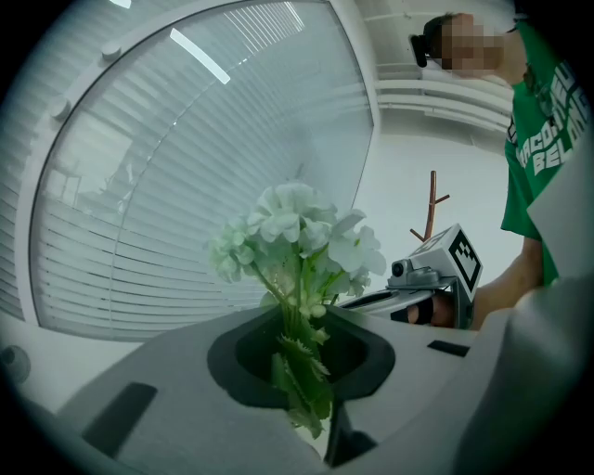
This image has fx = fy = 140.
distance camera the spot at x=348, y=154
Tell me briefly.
Relative to the camera, the spot at x=348, y=154 sits at a depth of 70.9 cm.
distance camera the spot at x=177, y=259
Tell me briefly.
Relative to the camera, the spot at x=177, y=259 sits at a depth of 21.7 cm.
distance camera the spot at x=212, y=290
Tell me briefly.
Relative to the camera, the spot at x=212, y=290 sits at a depth of 28.8 cm.
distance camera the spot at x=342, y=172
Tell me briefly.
Relative to the camera, the spot at x=342, y=172 sits at a depth of 68.7 cm.
